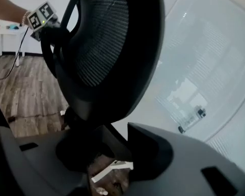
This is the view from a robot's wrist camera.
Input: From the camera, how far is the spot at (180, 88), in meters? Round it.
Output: 0.56 m
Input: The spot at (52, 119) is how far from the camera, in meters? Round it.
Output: 0.86 m
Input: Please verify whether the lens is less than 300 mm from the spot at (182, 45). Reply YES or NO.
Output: NO
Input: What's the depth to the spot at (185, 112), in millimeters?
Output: 569 mm
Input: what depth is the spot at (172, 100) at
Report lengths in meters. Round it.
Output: 0.62 m
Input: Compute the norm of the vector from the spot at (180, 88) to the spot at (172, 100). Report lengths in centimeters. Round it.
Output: 13 cm
